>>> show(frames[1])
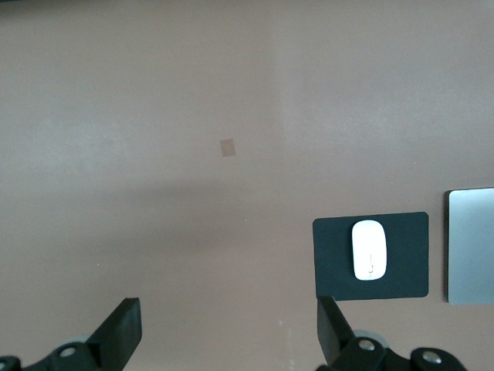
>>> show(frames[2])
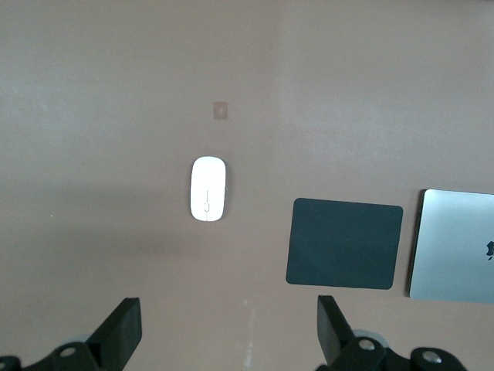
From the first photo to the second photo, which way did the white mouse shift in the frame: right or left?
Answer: left
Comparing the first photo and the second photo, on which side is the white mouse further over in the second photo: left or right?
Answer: left
